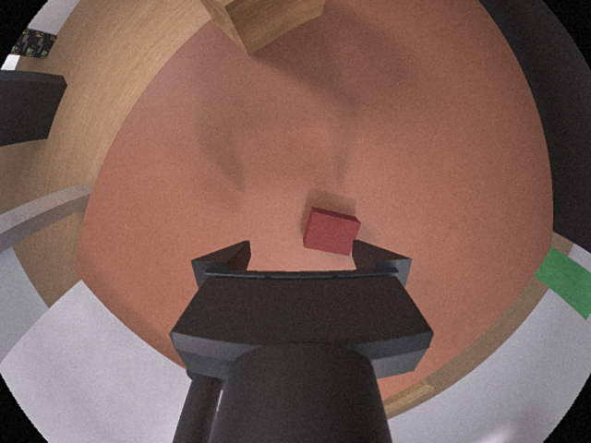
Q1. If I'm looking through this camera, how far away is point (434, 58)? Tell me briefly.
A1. The range from the camera to point (434, 58) is 14.0 cm.

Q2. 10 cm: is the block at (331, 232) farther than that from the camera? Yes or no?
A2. yes

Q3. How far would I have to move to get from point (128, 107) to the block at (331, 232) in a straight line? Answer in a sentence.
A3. The estimated distance from the block at (331, 232) to point (128, 107) is 129.9 cm.

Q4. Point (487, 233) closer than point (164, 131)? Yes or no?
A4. no

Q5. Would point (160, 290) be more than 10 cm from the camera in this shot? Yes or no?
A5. yes

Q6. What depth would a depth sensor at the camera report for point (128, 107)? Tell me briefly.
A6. From the lens, point (128, 107) is about 76.2 cm away.

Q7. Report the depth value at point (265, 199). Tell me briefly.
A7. Judging by eye, point (265, 199) is 19.3 cm from the camera.

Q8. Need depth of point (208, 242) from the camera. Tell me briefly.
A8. Along the camera's viewing axis, point (208, 242) is 20.6 cm out.

